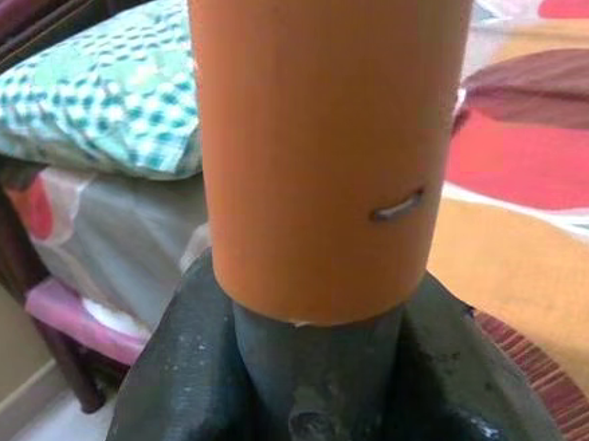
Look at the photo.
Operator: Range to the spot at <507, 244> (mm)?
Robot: 471 mm or so.
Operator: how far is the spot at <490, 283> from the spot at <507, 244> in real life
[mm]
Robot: About 48 mm apart.
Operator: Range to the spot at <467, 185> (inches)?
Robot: Depth: 21 in.
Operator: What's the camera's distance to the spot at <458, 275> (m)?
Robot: I'd estimate 0.45 m.
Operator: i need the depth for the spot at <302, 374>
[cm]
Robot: The camera is 6 cm from the spot at <302, 374>.
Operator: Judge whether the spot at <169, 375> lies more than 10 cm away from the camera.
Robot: No
